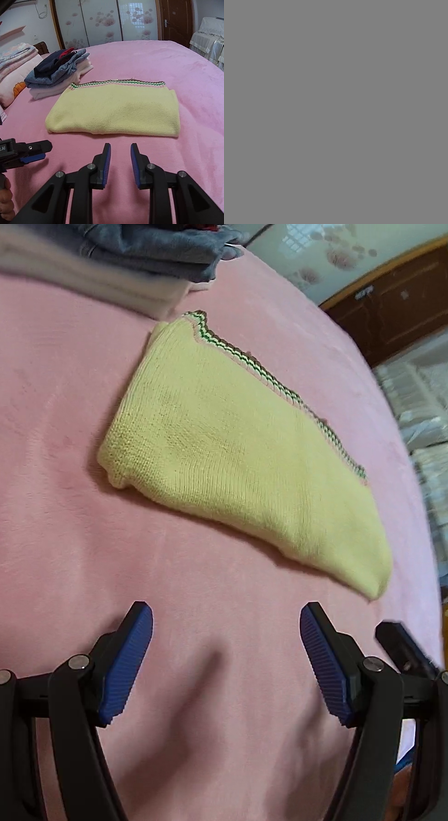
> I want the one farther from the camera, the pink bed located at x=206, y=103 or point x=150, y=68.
Point x=150, y=68.
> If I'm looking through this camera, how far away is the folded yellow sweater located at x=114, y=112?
Roughly 21 centimeters.
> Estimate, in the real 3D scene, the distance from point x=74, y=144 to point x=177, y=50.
Roughly 92 centimeters.
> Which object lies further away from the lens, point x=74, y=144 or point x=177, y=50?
Point x=177, y=50.
